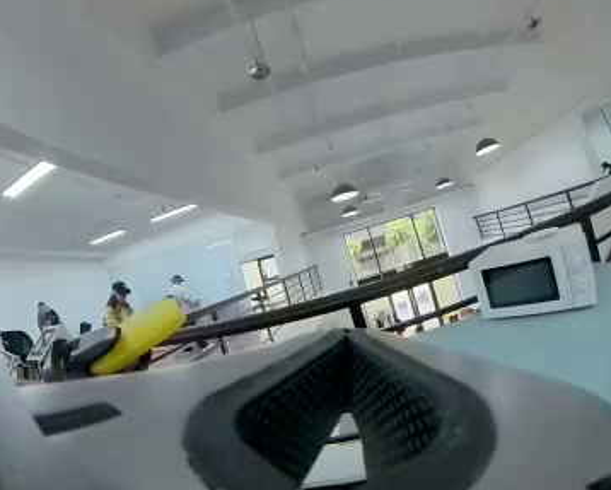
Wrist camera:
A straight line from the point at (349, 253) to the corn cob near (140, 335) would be 7.03 m long.
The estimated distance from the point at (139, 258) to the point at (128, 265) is 0.32 m.
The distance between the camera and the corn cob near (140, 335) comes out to 0.32 m.
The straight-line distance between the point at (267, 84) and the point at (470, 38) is 3.18 m.
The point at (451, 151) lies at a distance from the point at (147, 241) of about 8.24 m.
